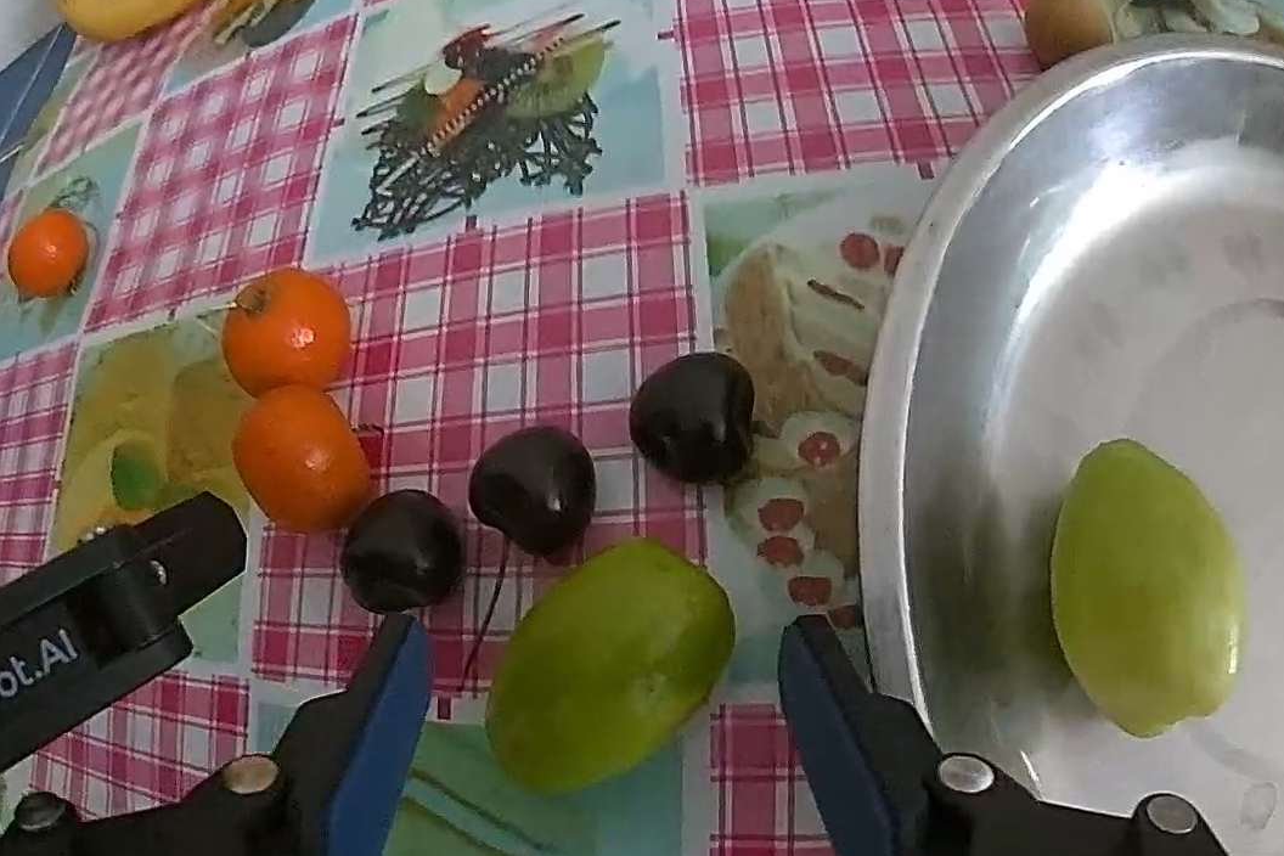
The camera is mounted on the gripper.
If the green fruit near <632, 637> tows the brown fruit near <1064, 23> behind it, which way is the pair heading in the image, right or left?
left
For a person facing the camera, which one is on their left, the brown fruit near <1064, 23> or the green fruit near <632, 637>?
the brown fruit
